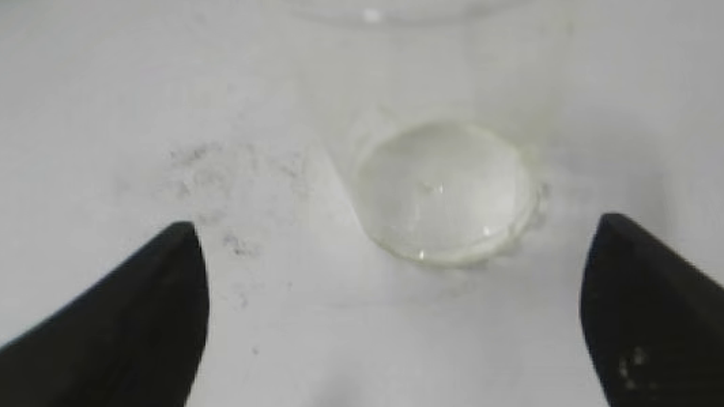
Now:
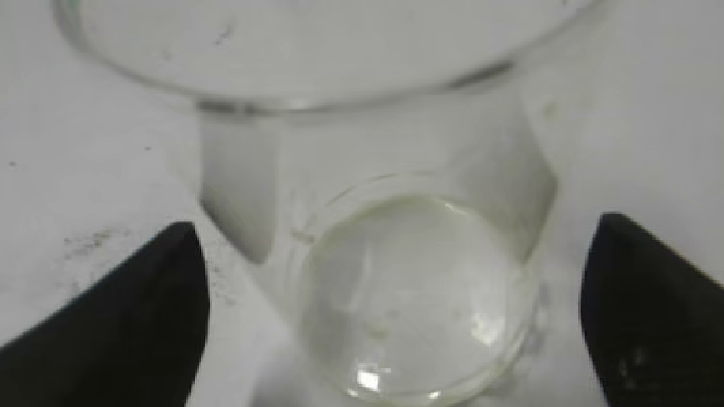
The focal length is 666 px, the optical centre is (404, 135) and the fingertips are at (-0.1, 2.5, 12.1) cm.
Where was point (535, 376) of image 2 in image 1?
[538, 244]
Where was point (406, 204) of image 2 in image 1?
[440, 126]
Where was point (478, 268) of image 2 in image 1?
[493, 167]
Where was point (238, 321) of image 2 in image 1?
[312, 207]
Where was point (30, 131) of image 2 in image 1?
[132, 72]
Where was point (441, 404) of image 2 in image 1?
[467, 261]
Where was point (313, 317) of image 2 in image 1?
[370, 202]
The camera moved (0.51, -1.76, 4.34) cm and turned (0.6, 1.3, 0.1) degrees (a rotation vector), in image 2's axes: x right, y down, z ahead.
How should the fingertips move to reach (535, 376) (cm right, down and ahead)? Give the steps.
In image 1: (538, 244)
Lens distortion: small
Without the rotation = (538, 244) rotated by (-0.6, -1.3, -0.1) degrees = (523, 250)
Parallax in y = 250 − 376 = -126 px
Pixels from centre = 250 − 135 = 115 px
Depth = (focal length × move down − pixels from centre × move ahead) / parallax = (666 × (-1.76) − 115 × 4.34) / (-126) = (-1172.16 − 499.1) / (-126) = -1671.26 / (-126) = 13.3 cm
Right of the camera = (x − centre x) × depth / focal length = (535 − 404) × 13.3 / 666 = 2.6 cm
Down from the camera = (y − centre y) × depth / focal length = (376 − 135) × 13.3 / 666 = 4.8 cm
Offset = (right, down, depth) − fingertips = (2.6, 4.8, 13.3) − (-0.1, 2.5, 12.1) = (2.7, 2.3, 1.2) cm
Is that point where the fingertips would close? no
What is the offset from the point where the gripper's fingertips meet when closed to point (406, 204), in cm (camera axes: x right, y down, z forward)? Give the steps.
In image 1: (440, 126)
Lens distortion: small
Without the rotation = (440, 126) rotated by (-0.6, -1.3, -0.1) degrees = (425, 133)
Parallax in y = 133 − 204 = -71 px
Pixels from centre = 133 − 135 = -2 px
Depth = (focal length × move down − pixels from centre × move ahead) / parallax = (666 × (-1.76) − (-2) × 4.34) / (-71) = (-1172.16 − (-8.68)) / (-71) = -1163.48 / (-71) = 16.4 cm
Right of the camera = (x − centre x) × depth / focal length = (406 − 404) × 16.4 / 666 = 0.0 cm
Down from the camera = (y − centre y) × depth / focal length = (204 − 135) × 16.4 / 666 = 1.7 cm
Offset = (right, down, depth) − fingertips = (0.0, 1.7, 16.4) − (-0.1, 2.5, 12.1) = (0.1, -0.8, 4.3) cm
Is that point where the fingertips would close? no
